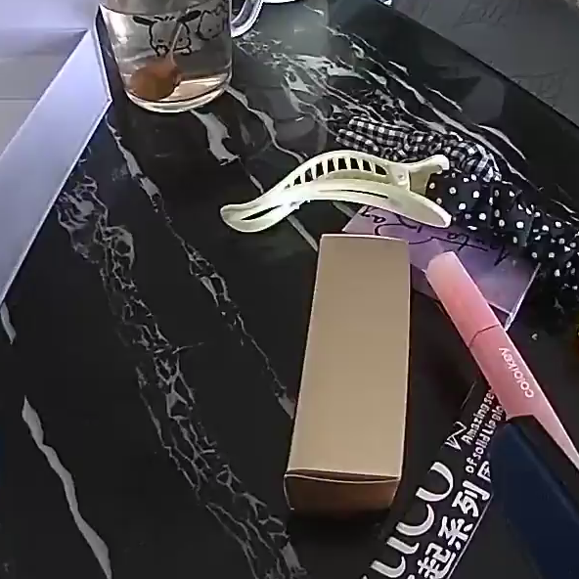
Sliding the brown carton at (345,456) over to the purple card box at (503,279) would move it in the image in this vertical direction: up.
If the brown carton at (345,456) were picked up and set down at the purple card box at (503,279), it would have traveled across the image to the right.
